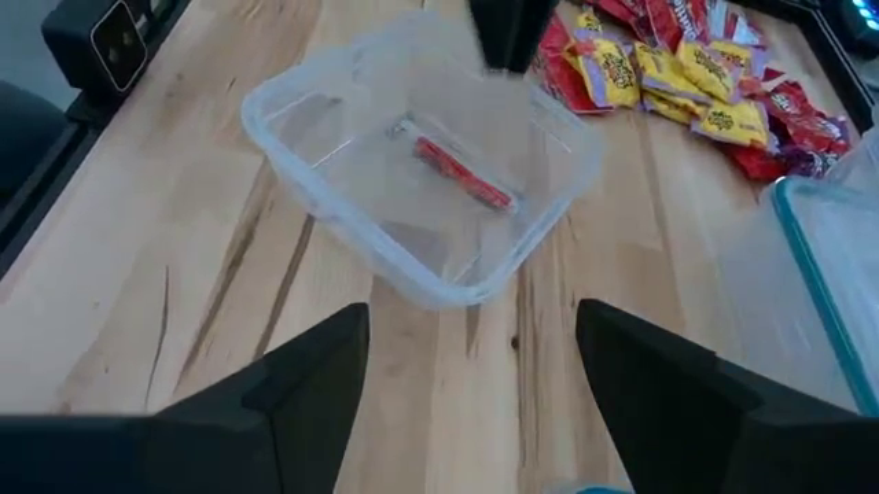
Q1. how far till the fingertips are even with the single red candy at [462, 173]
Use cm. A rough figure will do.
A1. 24

